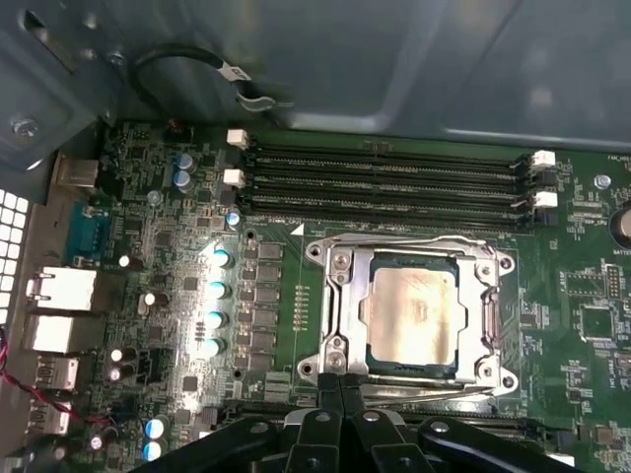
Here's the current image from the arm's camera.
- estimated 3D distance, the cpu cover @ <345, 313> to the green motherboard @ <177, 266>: 3.3 inches
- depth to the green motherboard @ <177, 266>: 7.5 inches
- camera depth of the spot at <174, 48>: 5.7 inches
